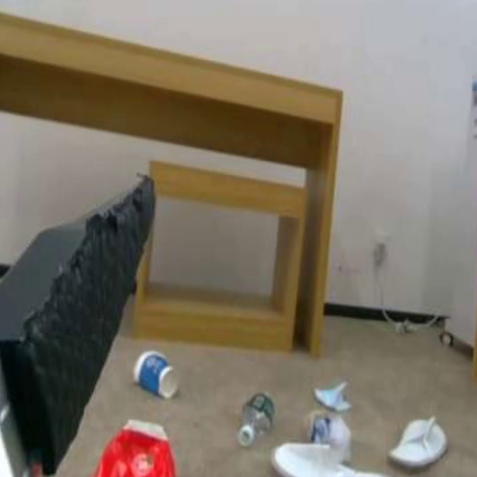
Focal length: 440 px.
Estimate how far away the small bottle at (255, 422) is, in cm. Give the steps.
Real span: about 12.7 cm
Opposite edges: (252, 444), (261, 393)
Apparent span = sqrt((261 - 252)^2 + (444 - 393)^2) = 52 px
Distance from the camera = focal length * real span / apparent span = 440 * 12.7 / 52 = 107.5 cm
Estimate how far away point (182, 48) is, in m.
2.222
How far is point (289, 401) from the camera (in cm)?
129.2
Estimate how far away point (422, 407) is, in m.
1.416
